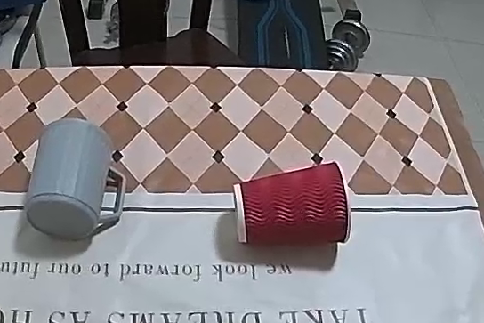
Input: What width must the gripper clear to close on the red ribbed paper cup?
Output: Roughly 8.1 cm.
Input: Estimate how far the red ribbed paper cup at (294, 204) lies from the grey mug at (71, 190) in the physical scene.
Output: Roughly 22.5 cm.
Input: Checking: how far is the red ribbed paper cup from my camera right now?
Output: I'd estimate 55.7 cm.
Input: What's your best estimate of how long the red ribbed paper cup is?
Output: Approximately 11.3 cm.
